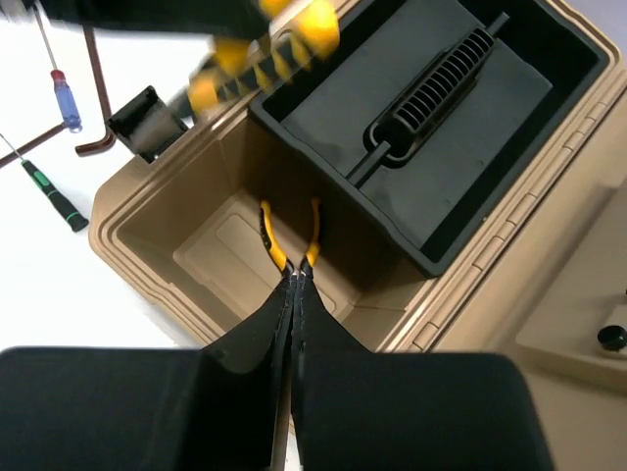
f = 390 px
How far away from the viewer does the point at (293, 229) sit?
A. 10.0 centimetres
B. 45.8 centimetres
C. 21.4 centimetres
B.
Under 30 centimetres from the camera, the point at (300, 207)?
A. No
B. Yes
A.
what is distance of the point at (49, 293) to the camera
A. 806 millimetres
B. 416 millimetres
B.
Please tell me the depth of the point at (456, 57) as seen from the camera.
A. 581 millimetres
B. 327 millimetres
B.
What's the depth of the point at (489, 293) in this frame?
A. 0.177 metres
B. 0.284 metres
B.
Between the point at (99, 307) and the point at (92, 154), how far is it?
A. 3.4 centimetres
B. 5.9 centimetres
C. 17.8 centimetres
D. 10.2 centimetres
C.
